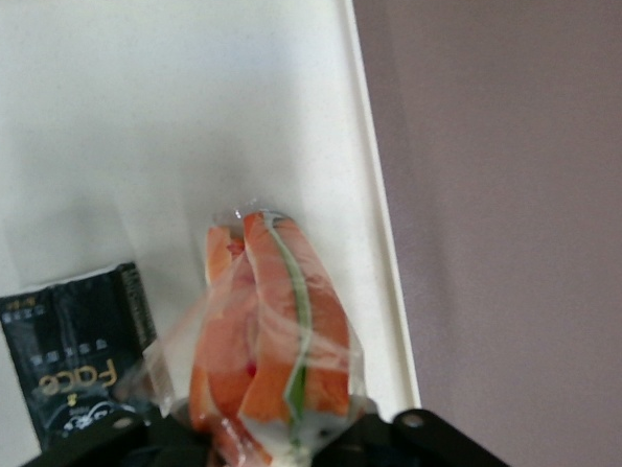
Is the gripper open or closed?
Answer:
It is open.
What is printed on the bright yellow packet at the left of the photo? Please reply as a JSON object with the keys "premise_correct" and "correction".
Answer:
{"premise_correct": false, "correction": "The packet at the left is black or very dark, not bright yellow."}
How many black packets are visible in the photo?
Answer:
There is one black packet.
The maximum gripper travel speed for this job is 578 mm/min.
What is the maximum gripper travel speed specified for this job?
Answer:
578 mm/min
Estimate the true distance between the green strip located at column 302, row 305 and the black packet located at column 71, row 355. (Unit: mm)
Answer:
112mm
